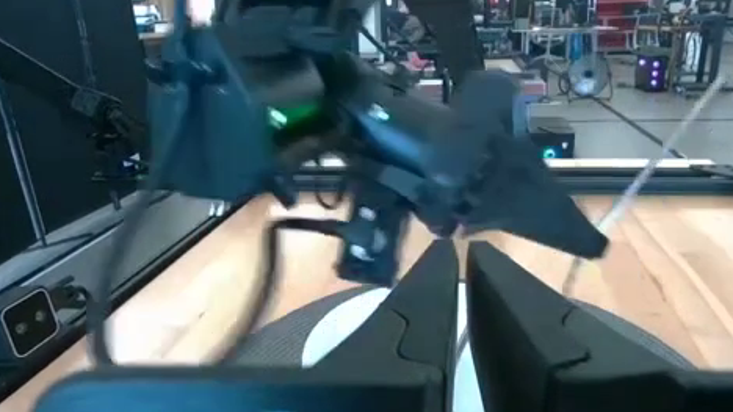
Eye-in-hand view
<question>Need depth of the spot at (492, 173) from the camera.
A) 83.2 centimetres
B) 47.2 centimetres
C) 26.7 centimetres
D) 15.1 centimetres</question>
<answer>C)</answer>
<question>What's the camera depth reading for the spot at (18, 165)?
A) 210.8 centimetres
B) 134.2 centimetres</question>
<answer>A)</answer>
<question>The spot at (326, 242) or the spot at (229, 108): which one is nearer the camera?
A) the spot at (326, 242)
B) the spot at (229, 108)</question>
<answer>B)</answer>
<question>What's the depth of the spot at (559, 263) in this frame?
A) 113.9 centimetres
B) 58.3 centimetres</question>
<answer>B)</answer>
